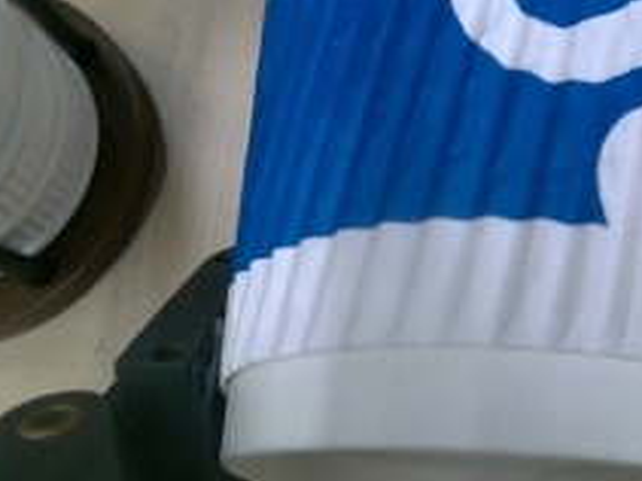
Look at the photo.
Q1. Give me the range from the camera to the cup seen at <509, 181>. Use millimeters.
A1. 52

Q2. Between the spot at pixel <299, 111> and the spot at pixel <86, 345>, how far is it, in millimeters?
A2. 150

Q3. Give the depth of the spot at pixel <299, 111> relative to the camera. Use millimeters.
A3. 63

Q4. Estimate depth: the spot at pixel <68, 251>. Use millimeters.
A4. 189

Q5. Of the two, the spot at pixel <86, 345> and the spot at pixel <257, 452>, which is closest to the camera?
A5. spot at pixel <257, 452>

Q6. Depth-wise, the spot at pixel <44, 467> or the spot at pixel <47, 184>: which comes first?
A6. spot at pixel <44, 467>

